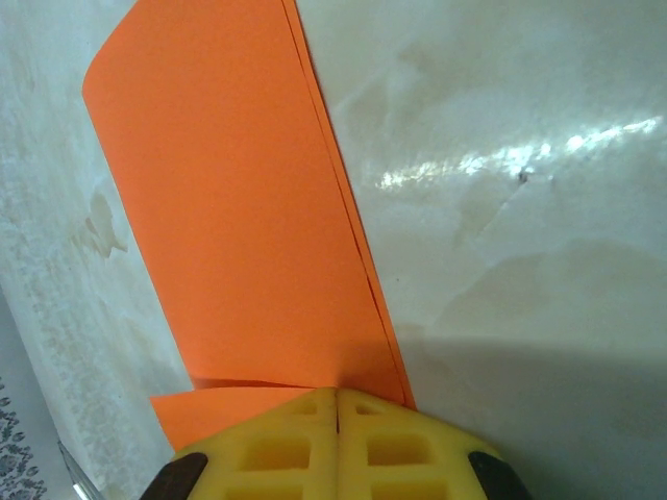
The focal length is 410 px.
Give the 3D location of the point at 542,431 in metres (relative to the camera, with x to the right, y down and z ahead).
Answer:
(0.031, 0.027, 0.061)

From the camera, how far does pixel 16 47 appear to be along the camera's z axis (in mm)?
187

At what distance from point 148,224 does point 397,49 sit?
10.8cm

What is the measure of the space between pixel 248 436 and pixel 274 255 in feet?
0.128

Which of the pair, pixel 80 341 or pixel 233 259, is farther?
pixel 80 341

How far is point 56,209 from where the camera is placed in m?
0.223

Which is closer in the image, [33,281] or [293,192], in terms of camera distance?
[293,192]

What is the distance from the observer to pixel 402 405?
0.080 meters

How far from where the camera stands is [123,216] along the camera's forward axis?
154 mm

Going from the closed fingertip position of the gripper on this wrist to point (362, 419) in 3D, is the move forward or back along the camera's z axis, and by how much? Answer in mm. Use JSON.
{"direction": "back", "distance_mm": 18}

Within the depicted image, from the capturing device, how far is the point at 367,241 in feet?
0.243

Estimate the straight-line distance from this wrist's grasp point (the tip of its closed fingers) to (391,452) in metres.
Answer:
0.023

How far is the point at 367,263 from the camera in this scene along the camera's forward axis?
75 mm

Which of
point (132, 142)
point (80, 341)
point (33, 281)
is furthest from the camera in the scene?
point (33, 281)

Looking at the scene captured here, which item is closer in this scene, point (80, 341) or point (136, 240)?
point (136, 240)

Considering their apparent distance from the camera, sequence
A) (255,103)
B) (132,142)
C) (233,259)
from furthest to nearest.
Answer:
(132,142), (233,259), (255,103)

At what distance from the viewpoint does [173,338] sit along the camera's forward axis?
0.508 feet

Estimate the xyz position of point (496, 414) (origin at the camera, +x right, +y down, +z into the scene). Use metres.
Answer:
(0.026, 0.026, 0.066)

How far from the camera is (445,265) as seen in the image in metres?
0.064

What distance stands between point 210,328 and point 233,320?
0.017 meters

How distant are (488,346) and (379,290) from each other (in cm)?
2.1

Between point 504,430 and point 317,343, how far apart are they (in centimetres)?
4.2

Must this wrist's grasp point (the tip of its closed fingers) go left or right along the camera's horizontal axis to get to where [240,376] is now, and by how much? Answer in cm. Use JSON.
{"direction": "left", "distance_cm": 2.9}

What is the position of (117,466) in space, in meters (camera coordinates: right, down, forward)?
(-0.176, 0.172, 0.330)

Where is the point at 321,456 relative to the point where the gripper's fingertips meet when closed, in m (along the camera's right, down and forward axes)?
(-0.003, -0.004, -0.030)

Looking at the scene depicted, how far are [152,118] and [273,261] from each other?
0.058 meters

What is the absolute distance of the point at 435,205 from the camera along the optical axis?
0.063 metres
